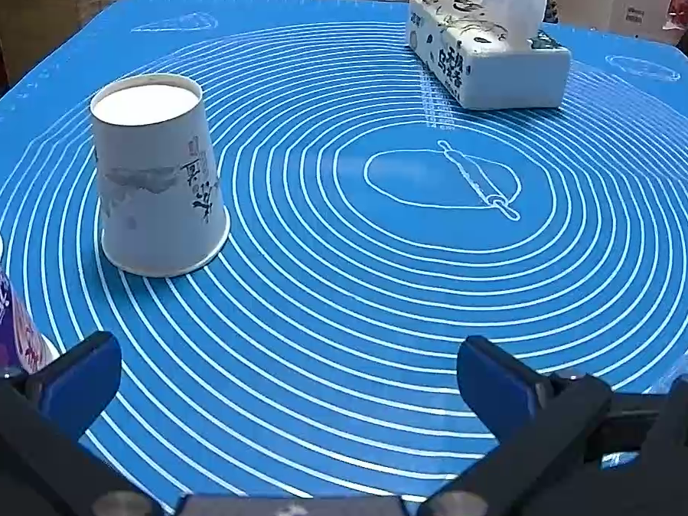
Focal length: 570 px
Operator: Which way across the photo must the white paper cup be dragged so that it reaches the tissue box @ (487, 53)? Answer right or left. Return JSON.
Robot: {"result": "right"}
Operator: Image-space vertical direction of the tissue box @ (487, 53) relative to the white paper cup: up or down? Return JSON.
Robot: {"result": "up"}
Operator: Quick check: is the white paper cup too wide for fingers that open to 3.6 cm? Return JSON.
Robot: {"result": true}
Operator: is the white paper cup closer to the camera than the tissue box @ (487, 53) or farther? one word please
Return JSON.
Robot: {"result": "closer"}
